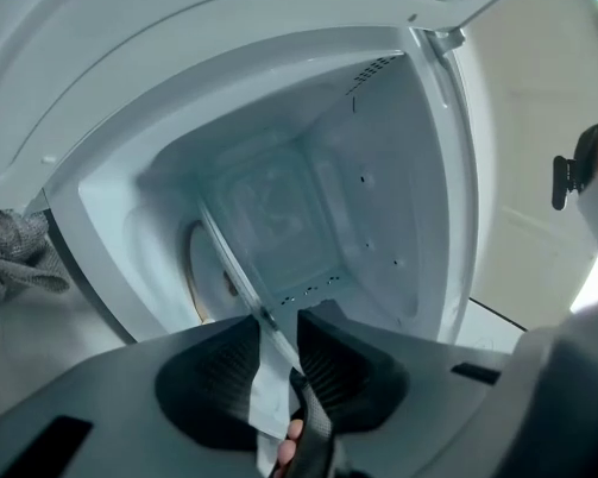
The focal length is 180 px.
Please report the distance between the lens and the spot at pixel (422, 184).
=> 0.109 m
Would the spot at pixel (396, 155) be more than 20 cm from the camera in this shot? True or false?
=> false
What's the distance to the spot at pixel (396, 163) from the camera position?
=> 0.125 m
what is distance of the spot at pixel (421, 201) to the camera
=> 0.119 m
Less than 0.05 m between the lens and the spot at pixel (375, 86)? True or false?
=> false
